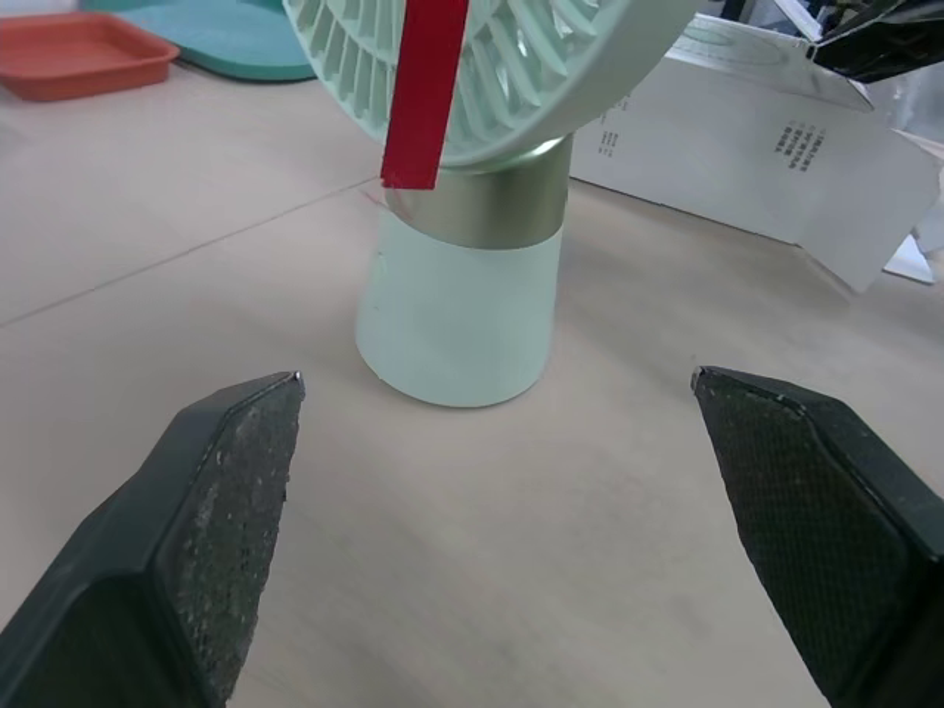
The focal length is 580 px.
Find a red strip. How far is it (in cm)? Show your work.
Location: (421, 89)
Edge pixels: (394, 89), (451, 98)
Apparent size = sqrt((451 - 394)^2 + (98 - 89)^2) = 58 px
Real size ≈ 1.1 cm
Depth = focal length * real size / apparent size = 580 * 1.1 / 58 = 11.0 cm
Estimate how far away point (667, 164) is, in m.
0.352
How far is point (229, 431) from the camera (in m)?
0.071
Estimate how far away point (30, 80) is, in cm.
34.6
